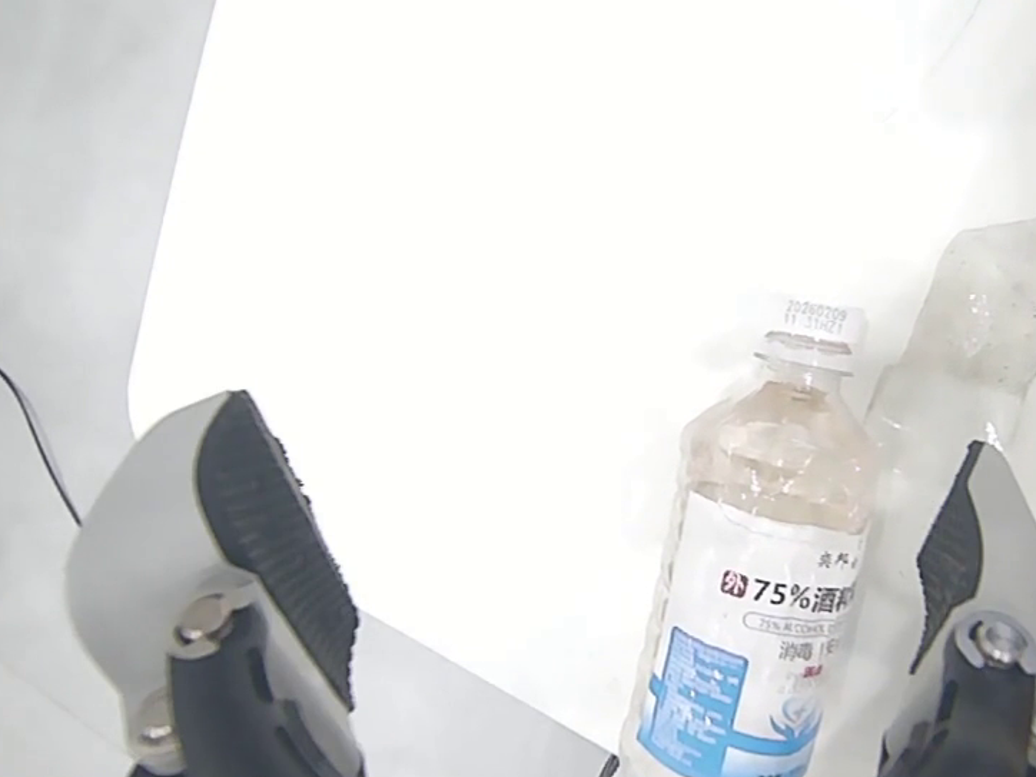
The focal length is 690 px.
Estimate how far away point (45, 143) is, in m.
1.04
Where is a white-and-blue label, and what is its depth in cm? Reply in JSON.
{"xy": [761, 595], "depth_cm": 20.2}
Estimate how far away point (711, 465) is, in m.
0.21
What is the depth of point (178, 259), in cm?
30.6
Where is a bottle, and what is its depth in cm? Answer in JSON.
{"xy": [780, 470], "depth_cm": 20.0}
